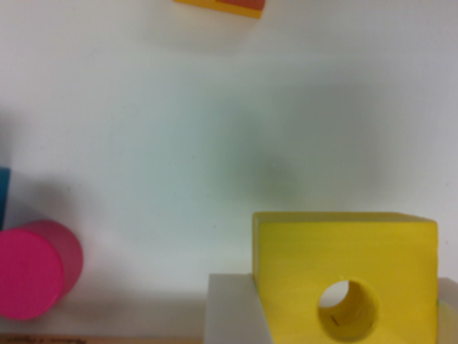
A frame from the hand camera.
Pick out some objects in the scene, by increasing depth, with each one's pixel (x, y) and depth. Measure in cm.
1. pink cylinder: [40, 261], 16.9 cm
2. blue block: [5, 172], 18.8 cm

